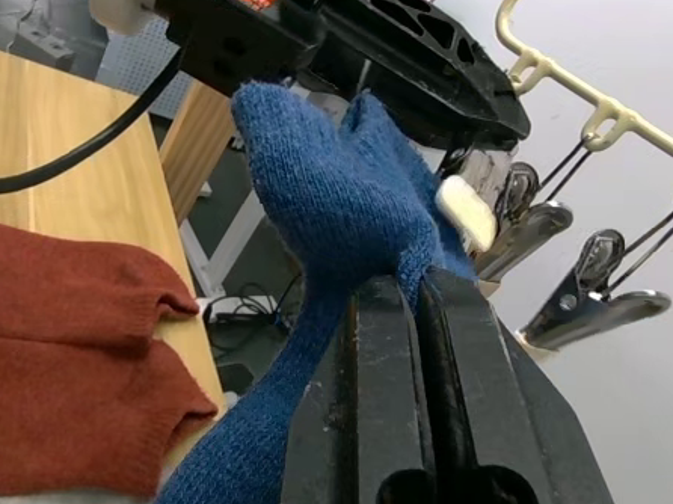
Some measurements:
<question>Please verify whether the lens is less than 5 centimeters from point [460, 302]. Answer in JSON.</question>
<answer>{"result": false}</answer>
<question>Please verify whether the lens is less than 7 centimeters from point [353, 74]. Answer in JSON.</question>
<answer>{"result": false}</answer>
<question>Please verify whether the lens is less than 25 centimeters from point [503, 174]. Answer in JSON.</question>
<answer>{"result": true}</answer>
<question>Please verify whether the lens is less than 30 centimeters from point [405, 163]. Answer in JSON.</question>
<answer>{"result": true}</answer>
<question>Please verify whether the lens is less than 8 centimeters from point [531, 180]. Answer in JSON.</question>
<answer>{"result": false}</answer>
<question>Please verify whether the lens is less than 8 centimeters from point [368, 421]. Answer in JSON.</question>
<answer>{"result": true}</answer>
